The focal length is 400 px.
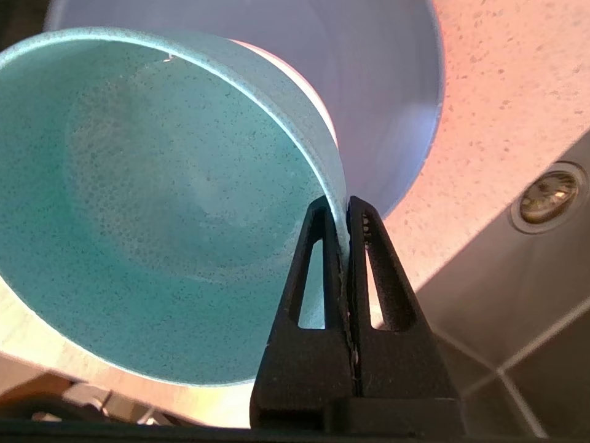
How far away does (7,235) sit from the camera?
0.487 ft

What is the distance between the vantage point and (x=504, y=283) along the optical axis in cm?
65.9

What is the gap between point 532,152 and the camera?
29.4 centimetres

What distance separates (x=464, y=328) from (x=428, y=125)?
1.835 feet

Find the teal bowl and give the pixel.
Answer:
(137, 209)

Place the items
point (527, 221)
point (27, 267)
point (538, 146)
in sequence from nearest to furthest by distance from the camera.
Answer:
1. point (27, 267)
2. point (538, 146)
3. point (527, 221)

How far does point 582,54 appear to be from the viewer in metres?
0.264

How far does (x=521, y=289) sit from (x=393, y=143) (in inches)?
21.82

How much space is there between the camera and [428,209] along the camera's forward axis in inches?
11.83

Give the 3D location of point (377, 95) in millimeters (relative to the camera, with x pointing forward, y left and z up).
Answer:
(243, -51, 77)

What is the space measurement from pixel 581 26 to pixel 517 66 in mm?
47

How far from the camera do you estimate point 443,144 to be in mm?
278

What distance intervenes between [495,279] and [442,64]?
1.720 ft

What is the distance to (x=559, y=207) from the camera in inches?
23.57

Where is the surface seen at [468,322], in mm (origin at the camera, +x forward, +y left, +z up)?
(689, -304, -176)

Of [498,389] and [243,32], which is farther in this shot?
[498,389]

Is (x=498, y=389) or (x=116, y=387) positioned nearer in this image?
(x=116, y=387)

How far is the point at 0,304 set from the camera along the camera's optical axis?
277 millimetres
